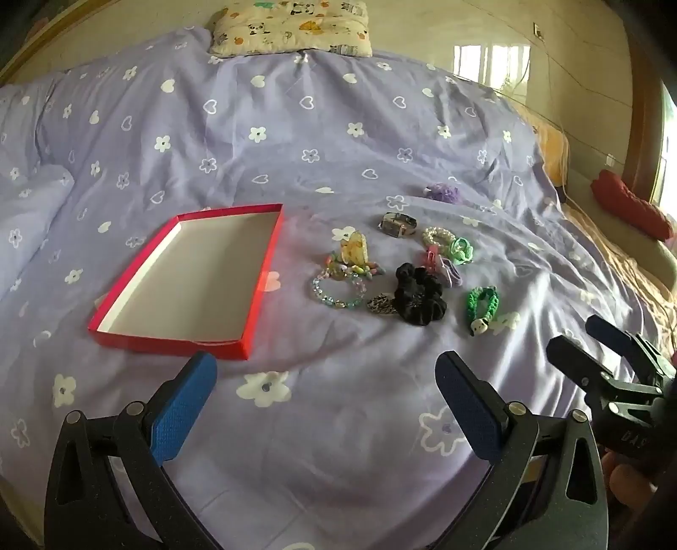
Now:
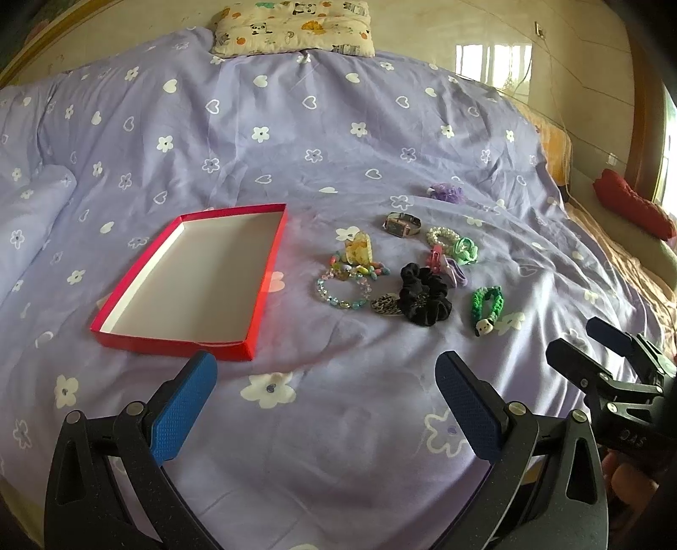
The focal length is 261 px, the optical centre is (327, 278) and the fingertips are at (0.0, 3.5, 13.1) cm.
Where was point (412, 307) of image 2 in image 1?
[407, 307]
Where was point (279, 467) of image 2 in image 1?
[276, 466]
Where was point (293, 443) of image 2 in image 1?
[290, 442]
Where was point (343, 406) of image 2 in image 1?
[339, 405]
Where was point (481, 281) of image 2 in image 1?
[476, 281]
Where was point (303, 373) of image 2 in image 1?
[298, 372]
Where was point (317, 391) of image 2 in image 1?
[313, 390]
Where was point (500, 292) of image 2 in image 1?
[496, 292]
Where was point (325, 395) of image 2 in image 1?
[321, 394]
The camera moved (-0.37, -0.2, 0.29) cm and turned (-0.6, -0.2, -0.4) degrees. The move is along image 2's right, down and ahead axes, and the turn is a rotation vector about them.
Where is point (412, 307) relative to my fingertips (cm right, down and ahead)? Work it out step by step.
In image 1: (407, 307)
Lens distortion: small
Without the rotation = (407, 307) rotated by (0.6, 0.2, 0.4) degrees = (408, 305)
Disparity in x = 408 - 412 = -4 px, too small to triangulate
Depth by eye ≈ 24.5 cm
Right of the camera ≈ 8.3 cm
Down from the camera ≈ 2.8 cm
From the fingertips = (right, down, depth) - fingertips = (8.3, 2.8, 24.5) - (0.0, 3.5, 13.1) = (8.3, -0.7, 11.4) cm
Is that point where the fingertips would close? no
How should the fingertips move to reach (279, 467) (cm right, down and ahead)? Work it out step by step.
In image 1: (276, 466)
Lens distortion: too large to triangulate
Depth by eye ≈ 13.6 cm
Right of the camera ≈ -3.2 cm
Down from the camera ≈ 12.4 cm
From the fingertips = (right, down, depth) - fingertips = (-3.2, 12.4, 13.6) - (0.0, 3.5, 13.1) = (-3.2, 8.9, 0.5) cm
Is that point where the fingertips would close? no
